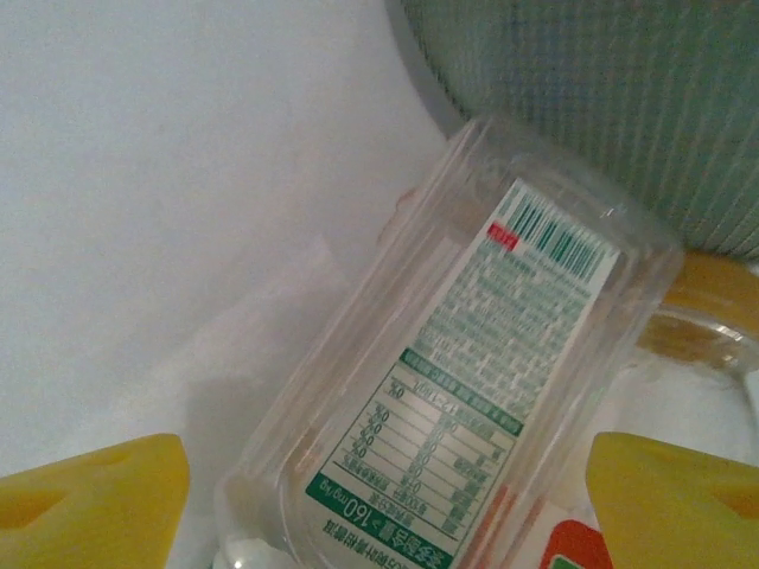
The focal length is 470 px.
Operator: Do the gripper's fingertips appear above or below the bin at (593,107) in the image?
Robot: In the image, the gripper's fingertips are below the bin at (593,107).
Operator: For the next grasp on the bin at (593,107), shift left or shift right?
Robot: I'm going with right.
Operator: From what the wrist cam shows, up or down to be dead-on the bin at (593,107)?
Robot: Head up to aim at the bin at (593,107).
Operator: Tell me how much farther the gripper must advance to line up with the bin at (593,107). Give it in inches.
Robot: Something like 1.2 inches.
